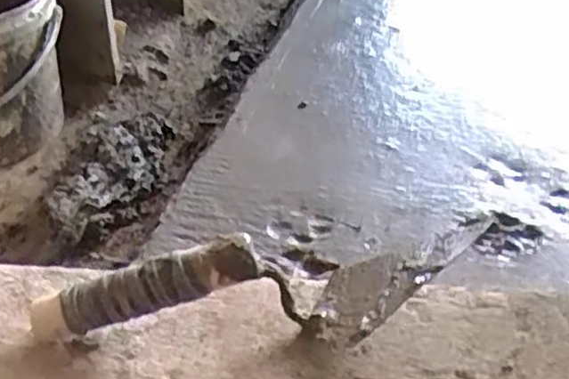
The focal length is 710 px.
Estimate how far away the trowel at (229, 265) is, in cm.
43.1
